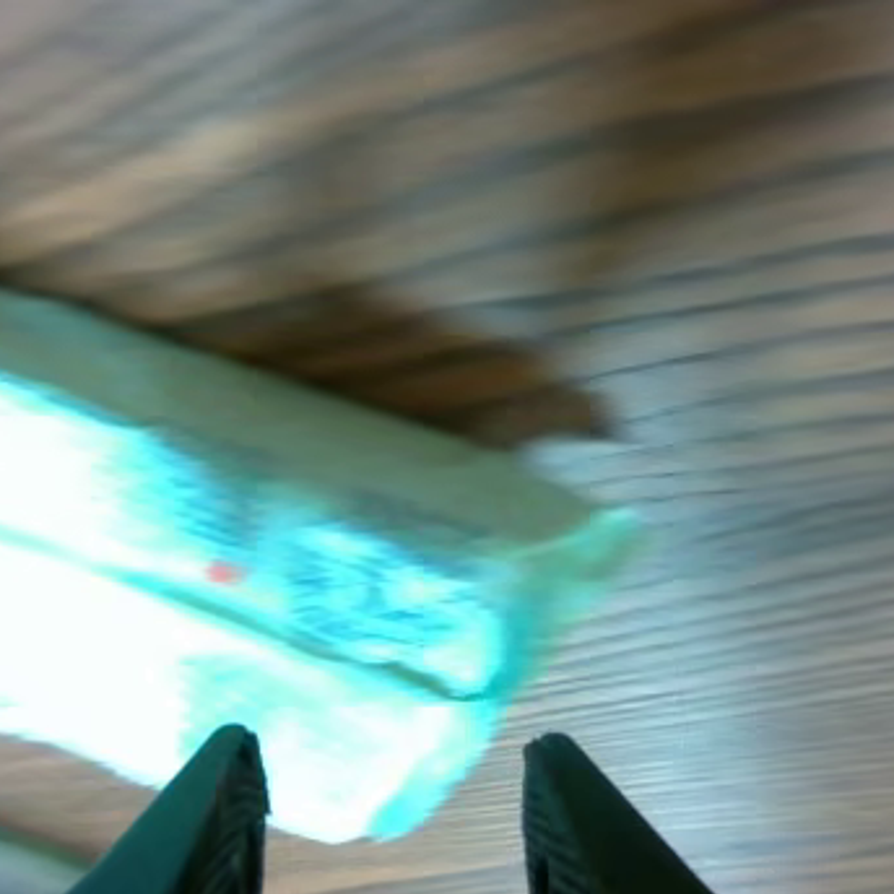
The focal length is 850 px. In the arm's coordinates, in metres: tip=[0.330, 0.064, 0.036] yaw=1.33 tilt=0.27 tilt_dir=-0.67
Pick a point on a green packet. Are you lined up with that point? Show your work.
Green packet: pixel (92, 541)
Where the gripper would land: (427, 680)
Gap right in the image ≈ -0.043 m
Gap up in the image ≈ 0.012 m
Image right, in the arm's axes = (cos(yaw), sin(yaw)) = (cos(1.33), sin(1.33)) = (0.238, 0.971)
Image up, in the arm's axes = (-sin(yaw), cos(yaw)) = (-0.971, 0.238)
Move = gap right × image right + gap up × image up = -0.043 × (0.238, 0.971) + 0.012 × (-0.971, 0.238) = (-0.022, -0.039) m
Goal = tip + move = (0.330, 0.064) + (-0.022, -0.039) = (0.308, 0.025) m
Distance to move = √((-0.022)² + (-0.039)²) = 0.045 m
Lined up (within 0.02 m)? 0.045 ≥ 0.02, so no
